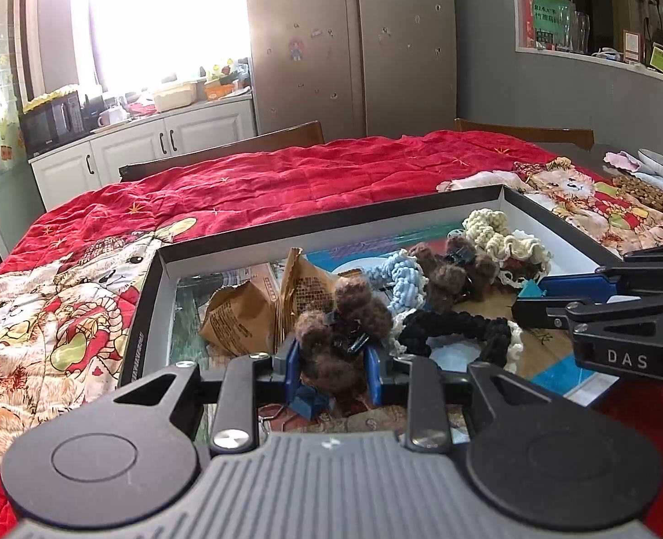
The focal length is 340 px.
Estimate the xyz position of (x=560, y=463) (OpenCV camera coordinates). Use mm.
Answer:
(43, 37, 45)

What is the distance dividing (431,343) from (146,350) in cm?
16.6

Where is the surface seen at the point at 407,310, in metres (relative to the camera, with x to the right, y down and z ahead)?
(0.042, 0.023, 0.186)

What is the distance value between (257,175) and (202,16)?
74.29 inches

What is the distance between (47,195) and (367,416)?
2143 millimetres

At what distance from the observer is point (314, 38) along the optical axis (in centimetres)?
110.2

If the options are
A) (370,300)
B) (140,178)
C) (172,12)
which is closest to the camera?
(370,300)

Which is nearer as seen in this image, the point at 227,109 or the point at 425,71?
the point at 425,71

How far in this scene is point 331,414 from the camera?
0.512 feet

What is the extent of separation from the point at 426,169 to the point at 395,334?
1.136 ft

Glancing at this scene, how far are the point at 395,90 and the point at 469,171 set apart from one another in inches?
42.21

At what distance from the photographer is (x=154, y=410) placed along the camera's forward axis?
66 millimetres

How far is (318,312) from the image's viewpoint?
0.145 m

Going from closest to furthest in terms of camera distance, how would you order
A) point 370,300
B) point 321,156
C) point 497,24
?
point 370,300
point 321,156
point 497,24

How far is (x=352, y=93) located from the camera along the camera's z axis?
126.0 centimetres

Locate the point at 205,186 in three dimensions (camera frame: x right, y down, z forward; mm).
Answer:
(-171, -111, 428)

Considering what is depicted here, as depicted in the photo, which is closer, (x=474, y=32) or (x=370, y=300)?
(x=370, y=300)

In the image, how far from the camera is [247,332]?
0.572 ft

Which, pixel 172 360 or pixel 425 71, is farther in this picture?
pixel 425 71

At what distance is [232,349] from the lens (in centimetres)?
18.1

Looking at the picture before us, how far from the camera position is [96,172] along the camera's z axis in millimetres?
1446

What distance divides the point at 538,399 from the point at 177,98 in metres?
1.878

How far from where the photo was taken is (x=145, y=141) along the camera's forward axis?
4.765 ft
